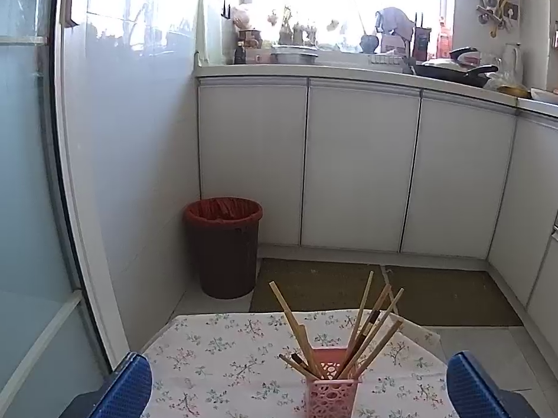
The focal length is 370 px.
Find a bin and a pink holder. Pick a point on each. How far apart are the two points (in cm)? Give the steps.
Bin: at (220, 225), depth ≈ 109.2 cm
Pink holder: at (329, 401), depth ≈ 49.2 cm
Difference in the image plane ≈ 41.6 cm
Depth difference = 109.2 − 49.2 = 60.0 cm
Distance = √(difference in the image plane² + depth difference²) = √(41.6² + 60.0²) = 73.0 cm
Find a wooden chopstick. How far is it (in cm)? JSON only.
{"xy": [352, 342], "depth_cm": 52.7}
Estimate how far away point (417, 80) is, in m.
1.11
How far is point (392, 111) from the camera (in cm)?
118.1
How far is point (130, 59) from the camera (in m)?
0.69
